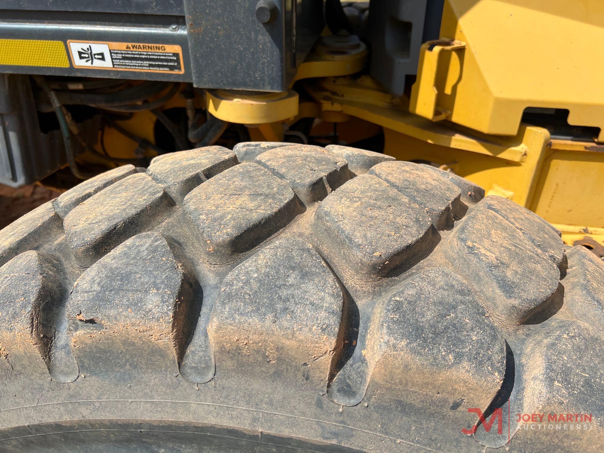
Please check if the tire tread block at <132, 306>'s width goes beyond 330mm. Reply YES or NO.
NO.
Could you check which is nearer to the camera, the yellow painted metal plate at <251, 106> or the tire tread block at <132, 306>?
The tire tread block.
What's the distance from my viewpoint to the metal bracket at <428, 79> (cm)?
About 129.5cm.
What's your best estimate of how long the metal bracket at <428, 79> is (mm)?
About 153mm.
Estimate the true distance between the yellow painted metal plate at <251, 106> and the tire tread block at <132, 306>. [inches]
About 20.8in.
